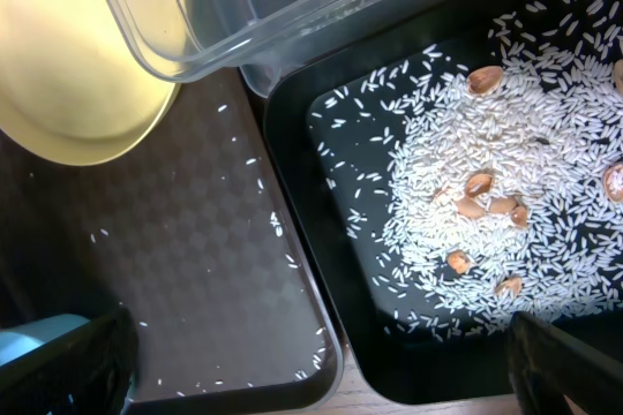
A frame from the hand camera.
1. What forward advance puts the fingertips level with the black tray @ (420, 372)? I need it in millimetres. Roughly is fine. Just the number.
88
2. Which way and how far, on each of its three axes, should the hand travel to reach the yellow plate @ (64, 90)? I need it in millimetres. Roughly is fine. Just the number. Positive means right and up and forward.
-175, 37, 193
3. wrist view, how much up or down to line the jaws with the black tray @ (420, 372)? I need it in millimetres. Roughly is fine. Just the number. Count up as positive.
-110
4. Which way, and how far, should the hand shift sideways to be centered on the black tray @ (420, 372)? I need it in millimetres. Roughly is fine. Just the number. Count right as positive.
61
